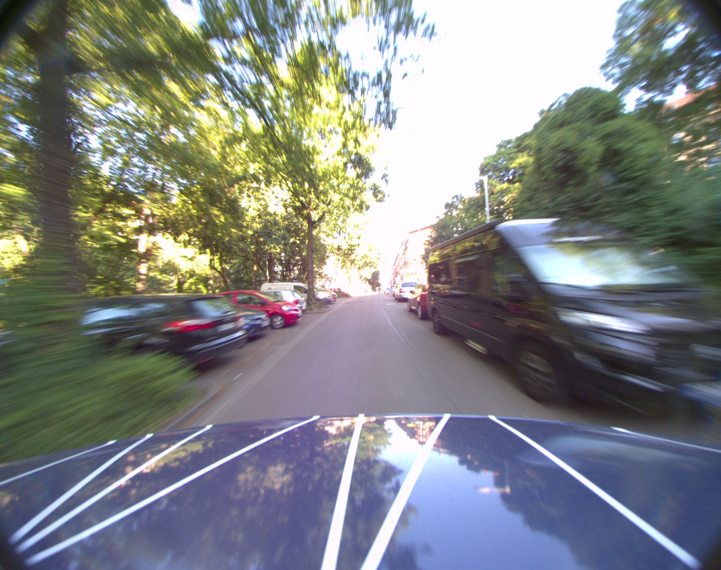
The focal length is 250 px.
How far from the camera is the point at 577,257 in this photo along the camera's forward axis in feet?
11.5

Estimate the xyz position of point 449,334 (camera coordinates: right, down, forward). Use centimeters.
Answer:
(224, 118, 646)

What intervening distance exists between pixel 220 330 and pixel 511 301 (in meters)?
4.76

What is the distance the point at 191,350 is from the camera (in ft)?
13.3

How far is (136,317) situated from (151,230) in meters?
12.2

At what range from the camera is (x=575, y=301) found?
2.86m

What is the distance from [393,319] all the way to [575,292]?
25.2ft

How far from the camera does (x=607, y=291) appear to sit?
3169mm

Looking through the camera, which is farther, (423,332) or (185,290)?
(185,290)

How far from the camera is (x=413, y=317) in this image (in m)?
11.0

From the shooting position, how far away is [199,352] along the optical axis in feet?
13.6

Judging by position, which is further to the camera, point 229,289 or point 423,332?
point 229,289

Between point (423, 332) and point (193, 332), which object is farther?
point (423, 332)

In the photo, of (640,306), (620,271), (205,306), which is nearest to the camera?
(640,306)

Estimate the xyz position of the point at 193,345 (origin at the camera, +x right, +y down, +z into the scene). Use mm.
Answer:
(-2702, 922, 4058)

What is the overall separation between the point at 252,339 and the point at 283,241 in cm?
1894

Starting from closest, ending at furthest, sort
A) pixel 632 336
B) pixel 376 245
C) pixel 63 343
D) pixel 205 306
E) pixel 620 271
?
pixel 632 336, pixel 63 343, pixel 620 271, pixel 205 306, pixel 376 245

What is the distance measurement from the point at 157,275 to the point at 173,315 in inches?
625

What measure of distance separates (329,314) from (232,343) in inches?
350

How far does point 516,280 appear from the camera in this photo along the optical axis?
368cm

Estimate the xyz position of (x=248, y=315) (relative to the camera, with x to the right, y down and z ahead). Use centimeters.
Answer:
(-338, 82, 755)

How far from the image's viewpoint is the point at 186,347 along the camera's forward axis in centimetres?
403

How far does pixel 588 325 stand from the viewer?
257cm
